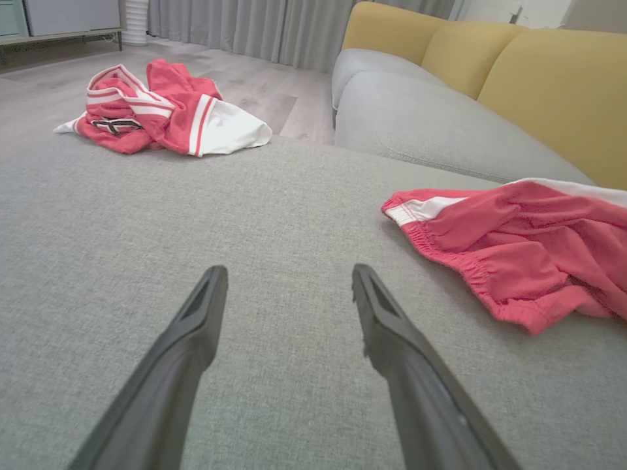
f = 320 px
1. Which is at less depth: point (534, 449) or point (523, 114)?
point (534, 449)
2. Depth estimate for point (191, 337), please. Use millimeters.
74 millimetres
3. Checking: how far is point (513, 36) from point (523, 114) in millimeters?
572 millimetres
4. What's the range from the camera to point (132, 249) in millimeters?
213 millimetres
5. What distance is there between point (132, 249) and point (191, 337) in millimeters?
170 millimetres
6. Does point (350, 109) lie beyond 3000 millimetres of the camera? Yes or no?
no
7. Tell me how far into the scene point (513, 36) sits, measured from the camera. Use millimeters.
1497 millimetres
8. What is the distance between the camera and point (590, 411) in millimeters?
195 millimetres
